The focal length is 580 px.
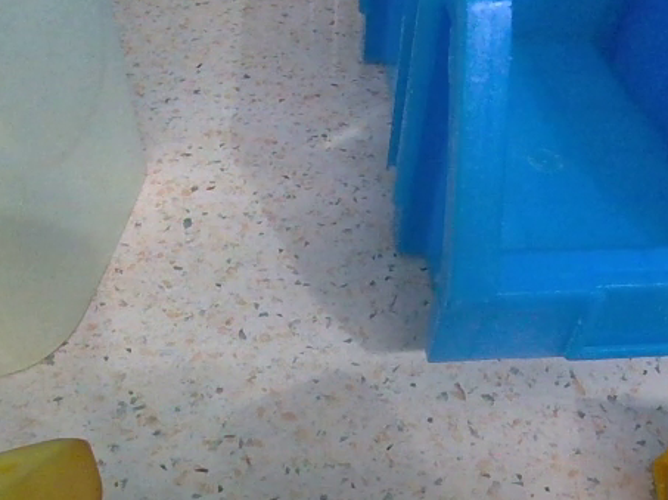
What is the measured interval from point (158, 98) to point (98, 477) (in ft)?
0.727

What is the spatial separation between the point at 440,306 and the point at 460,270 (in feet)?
0.039

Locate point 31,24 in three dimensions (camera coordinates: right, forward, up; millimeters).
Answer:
(-75, 148, 56)

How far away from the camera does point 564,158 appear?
25.9 cm

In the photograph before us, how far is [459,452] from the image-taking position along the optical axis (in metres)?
0.168

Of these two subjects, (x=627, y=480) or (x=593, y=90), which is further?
(x=593, y=90)

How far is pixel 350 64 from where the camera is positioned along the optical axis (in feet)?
1.020

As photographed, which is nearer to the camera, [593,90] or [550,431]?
[550,431]

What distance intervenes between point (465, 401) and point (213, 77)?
20.7cm

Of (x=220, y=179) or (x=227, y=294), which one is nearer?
(x=227, y=294)

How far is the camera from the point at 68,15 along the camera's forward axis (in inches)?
6.51

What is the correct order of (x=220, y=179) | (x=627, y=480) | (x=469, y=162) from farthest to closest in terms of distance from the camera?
(x=220, y=179), (x=627, y=480), (x=469, y=162)

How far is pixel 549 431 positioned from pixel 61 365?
0.154 m

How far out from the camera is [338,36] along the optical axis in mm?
330

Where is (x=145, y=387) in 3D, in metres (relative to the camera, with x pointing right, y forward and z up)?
(-0.058, 0.180, -0.043)

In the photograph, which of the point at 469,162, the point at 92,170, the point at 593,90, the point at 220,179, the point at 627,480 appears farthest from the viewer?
the point at 593,90

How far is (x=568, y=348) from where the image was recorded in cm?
16.5

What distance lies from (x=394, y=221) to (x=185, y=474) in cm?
11.6

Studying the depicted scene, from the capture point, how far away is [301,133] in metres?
0.268

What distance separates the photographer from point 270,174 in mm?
248

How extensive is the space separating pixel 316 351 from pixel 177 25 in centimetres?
22.8

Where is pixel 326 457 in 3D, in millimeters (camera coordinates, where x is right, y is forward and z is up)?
(-2, 166, -61)

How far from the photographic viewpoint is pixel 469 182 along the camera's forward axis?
0.131 m
